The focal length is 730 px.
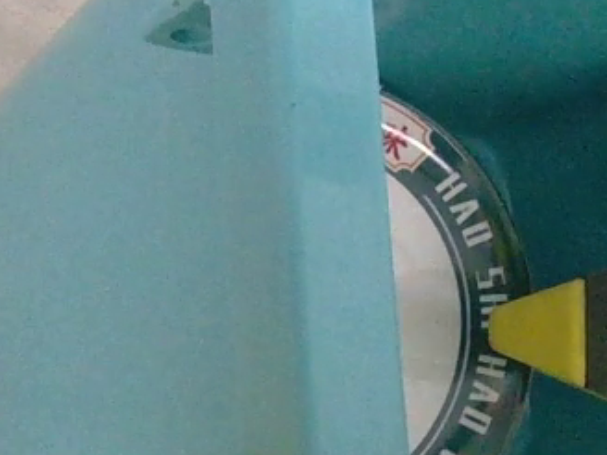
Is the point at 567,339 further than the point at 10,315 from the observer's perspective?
Yes

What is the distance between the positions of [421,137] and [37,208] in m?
0.15

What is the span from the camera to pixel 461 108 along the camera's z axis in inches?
12.69

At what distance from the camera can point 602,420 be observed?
0.34 m

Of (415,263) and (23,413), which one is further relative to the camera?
(415,263)

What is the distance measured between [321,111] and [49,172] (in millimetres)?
106

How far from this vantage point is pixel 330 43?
0.265 feet

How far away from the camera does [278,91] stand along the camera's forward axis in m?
0.08

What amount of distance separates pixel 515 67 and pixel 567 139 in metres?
0.08

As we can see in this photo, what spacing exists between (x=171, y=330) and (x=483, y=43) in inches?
7.06

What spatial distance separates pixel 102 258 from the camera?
0.473ft

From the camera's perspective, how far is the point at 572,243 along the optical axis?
0.35 metres

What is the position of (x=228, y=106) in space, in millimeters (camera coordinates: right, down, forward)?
(-9, -14, 85)

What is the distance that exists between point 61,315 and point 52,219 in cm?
2.2

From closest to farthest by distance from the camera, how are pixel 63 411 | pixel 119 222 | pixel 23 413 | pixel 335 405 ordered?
1. pixel 335 405
2. pixel 119 222
3. pixel 63 411
4. pixel 23 413

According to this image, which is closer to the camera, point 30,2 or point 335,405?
point 335,405

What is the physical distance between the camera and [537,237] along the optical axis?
1.179 feet

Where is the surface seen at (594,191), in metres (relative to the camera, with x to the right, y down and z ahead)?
(0.137, -0.017, 0.337)

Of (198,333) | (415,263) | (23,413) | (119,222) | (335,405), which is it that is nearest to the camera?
(335,405)

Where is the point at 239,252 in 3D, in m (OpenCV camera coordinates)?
(-0.007, 0.003, 0.083)

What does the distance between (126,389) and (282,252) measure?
0.240ft

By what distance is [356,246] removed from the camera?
7.9 centimetres

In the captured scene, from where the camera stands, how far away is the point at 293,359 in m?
0.07
